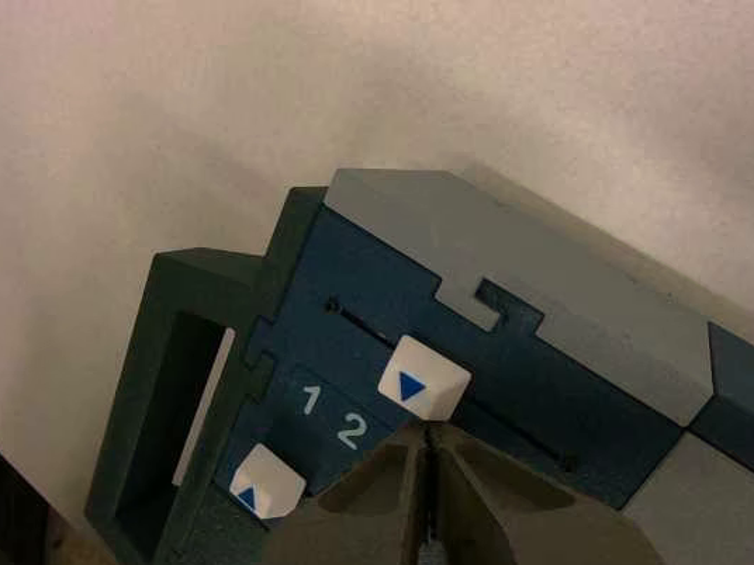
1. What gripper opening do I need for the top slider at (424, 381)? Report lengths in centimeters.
about 2.0 centimeters
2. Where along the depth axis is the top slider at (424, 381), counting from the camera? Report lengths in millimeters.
about 141 millimeters
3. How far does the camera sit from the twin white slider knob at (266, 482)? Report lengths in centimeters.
about 17.3 centimeters
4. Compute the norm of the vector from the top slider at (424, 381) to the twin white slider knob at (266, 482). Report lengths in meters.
about 0.062 meters
